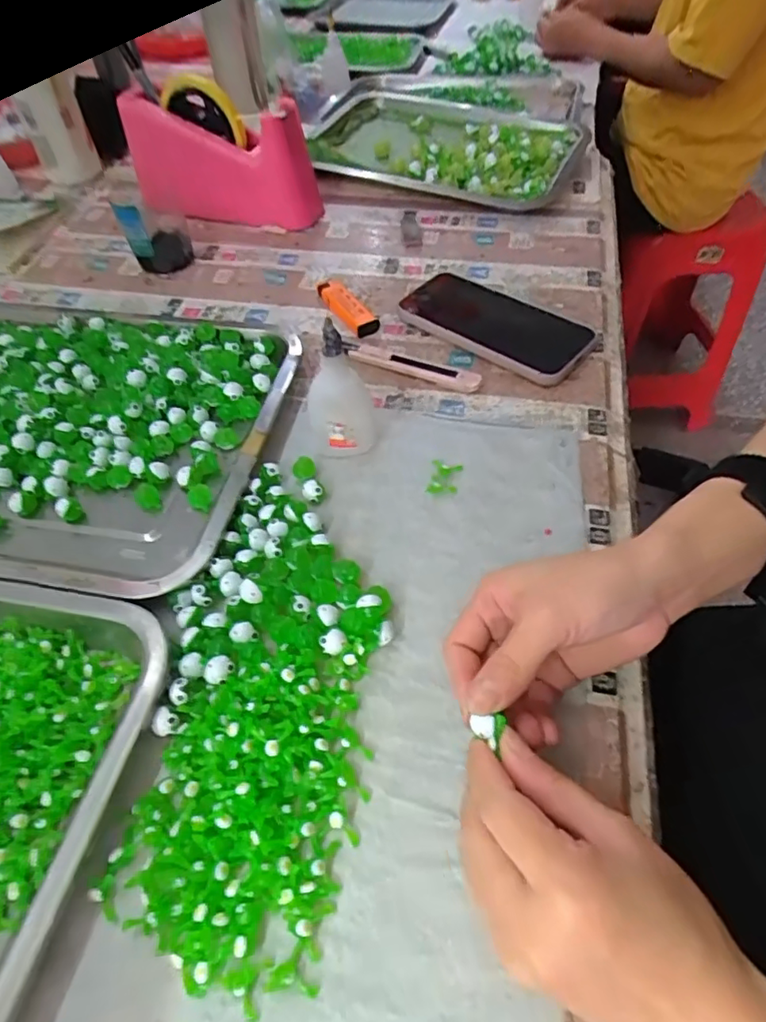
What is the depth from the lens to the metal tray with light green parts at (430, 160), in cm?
67.6
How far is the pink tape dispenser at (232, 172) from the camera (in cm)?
59.9
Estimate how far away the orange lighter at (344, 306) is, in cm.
51.0
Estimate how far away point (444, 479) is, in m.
0.39
